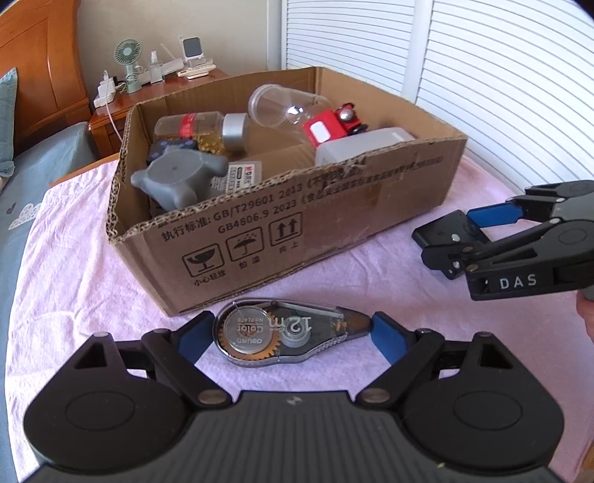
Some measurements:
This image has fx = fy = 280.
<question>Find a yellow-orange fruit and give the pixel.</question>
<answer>The camera can't see the yellow-orange fruit from here.</answer>
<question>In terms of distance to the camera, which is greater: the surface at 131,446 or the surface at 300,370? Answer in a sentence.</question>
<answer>Looking at the surface at 131,446 and the surface at 300,370, the one further back is the surface at 300,370.</answer>
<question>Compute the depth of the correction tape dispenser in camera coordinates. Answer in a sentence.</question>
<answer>The estimated depth of the correction tape dispenser from the camera is 138 millimeters.</answer>
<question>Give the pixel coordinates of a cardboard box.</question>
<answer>334,212</answer>
